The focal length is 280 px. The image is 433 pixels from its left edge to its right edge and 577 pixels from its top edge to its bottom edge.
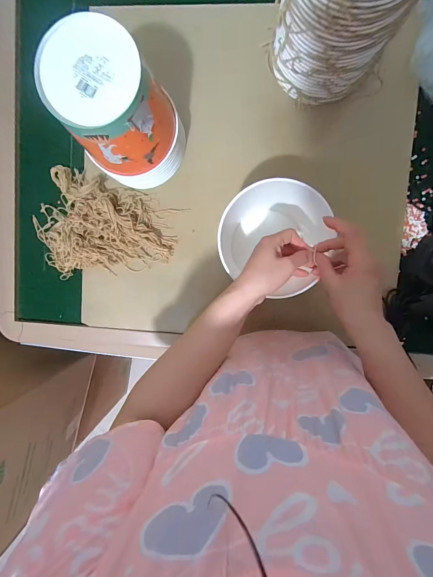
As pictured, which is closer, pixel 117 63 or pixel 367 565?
pixel 367 565

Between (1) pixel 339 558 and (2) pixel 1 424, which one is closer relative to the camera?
(1) pixel 339 558

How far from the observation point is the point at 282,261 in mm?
344

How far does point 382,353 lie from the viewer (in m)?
0.32

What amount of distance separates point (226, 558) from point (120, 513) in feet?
0.26

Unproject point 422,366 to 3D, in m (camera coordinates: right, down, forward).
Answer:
(0.385, 0.145, 0.535)

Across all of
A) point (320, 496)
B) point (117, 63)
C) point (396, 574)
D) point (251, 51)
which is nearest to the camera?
point (396, 574)

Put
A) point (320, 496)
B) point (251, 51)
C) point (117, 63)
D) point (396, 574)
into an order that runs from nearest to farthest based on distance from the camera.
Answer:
1. point (396, 574)
2. point (320, 496)
3. point (117, 63)
4. point (251, 51)

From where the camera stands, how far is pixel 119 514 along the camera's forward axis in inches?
7.84

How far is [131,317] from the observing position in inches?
22.61

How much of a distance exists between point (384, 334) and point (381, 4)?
36.7 cm

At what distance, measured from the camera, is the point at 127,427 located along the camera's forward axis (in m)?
0.30

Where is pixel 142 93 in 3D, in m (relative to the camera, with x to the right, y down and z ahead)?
(-0.090, -0.237, 0.347)

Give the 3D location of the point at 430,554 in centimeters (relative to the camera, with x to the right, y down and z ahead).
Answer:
(13.1, 16.3, 17.4)

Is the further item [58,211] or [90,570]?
[58,211]

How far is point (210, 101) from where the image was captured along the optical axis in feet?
1.65

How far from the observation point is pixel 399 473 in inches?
8.73

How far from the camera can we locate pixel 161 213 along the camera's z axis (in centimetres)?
54.3

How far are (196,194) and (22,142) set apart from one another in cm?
35.8

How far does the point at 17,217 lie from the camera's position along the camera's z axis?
1.859 ft

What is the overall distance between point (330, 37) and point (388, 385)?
430 millimetres

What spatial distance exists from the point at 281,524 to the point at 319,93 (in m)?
0.57

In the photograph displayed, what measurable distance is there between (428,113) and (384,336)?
46.4 centimetres
